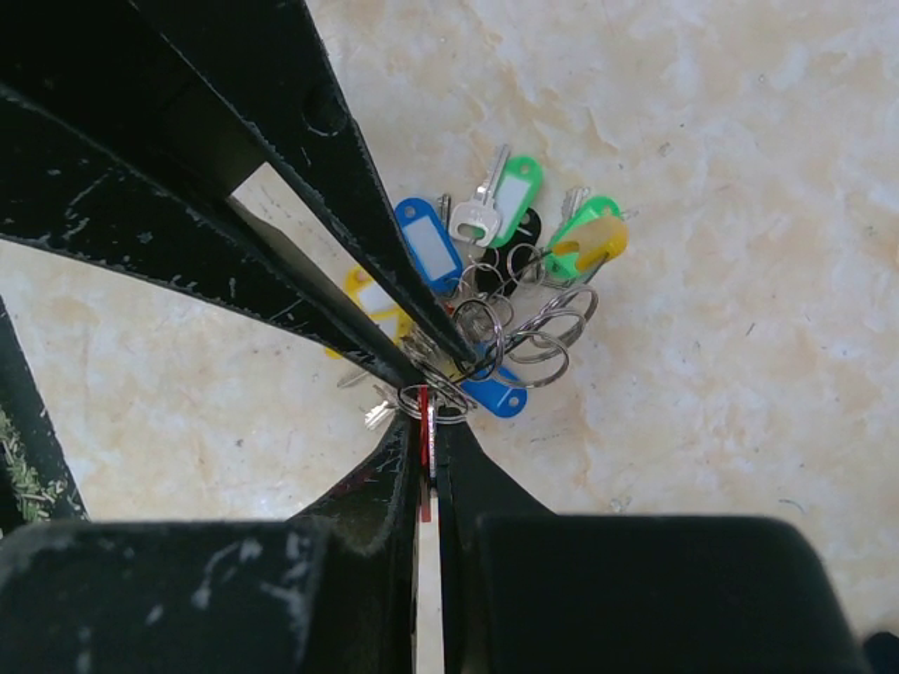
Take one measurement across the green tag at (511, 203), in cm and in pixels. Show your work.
Physical size ≈ 4.6 cm
Endpoints: (496, 246), (529, 157)
Size in pixels = √((529 − 496)² + (246 − 157)²) = 95 px
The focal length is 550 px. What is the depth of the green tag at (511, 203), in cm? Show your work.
Depth = focal length × physical size / size in pixels = 550 × 4.6 / 95 = 26.6 cm
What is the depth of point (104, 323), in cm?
27.0
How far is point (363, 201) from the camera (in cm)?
10.9
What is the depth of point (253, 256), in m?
0.106
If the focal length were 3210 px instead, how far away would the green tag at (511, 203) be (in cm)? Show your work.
Depth = focal length × physical size / size in pixels = 3210 × 4.6 / 95 = 155.4 cm
